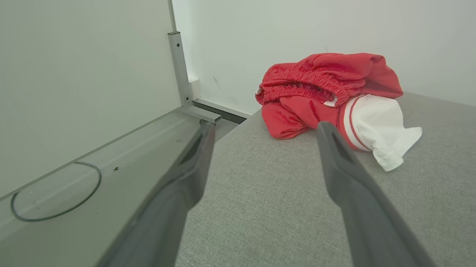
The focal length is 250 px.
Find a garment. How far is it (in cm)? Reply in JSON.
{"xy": [338, 88], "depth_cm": 35.2}
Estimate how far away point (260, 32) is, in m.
0.813
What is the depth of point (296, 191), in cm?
29.0
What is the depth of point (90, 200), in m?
0.727
